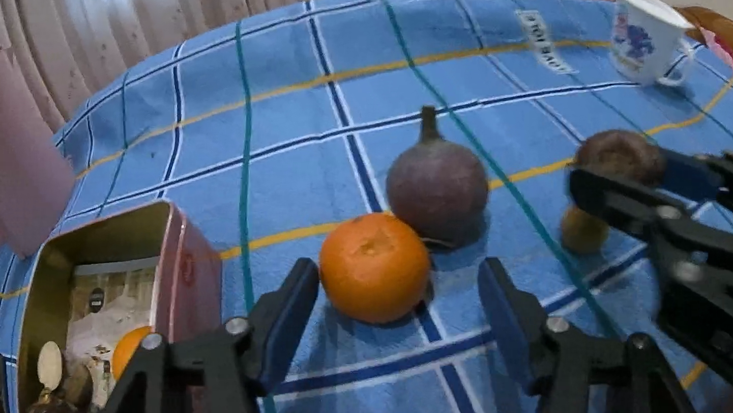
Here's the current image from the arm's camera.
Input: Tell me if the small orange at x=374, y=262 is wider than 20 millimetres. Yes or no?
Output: Yes.
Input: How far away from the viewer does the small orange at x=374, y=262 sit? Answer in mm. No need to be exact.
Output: 113 millimetres.
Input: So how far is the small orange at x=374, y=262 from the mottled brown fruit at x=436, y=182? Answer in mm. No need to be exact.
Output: 42 millimetres.
